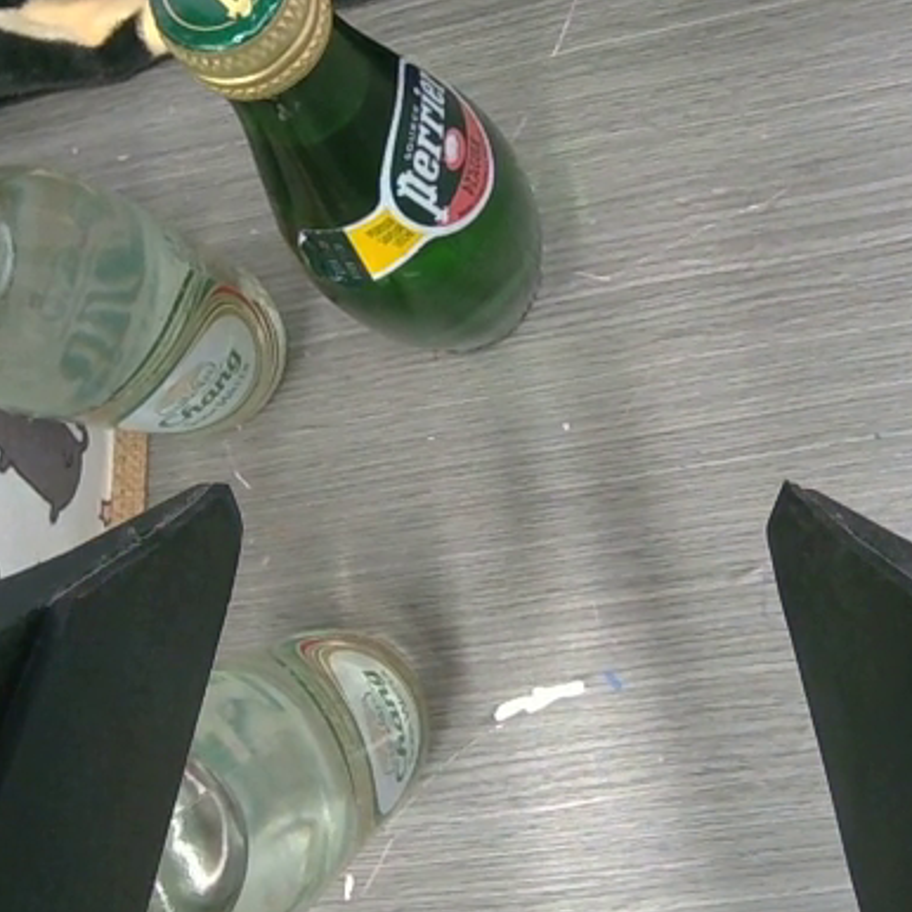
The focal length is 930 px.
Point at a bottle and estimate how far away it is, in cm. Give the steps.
Location: (398, 194)
Edges: (271, 204), (412, 63)
Size in the image = sqrt((412 - 271)^2 + (204 - 63)^2) = 199 px
True size: about 4.4 cm
Distance from the camera = focal length * true size / size in the image = 930 * 4.4 / 199 = 20.6 cm
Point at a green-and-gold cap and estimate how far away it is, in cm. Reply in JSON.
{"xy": [239, 5], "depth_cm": 14.8}
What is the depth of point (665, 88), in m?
0.328
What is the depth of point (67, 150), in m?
0.365
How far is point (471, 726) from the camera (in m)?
0.312
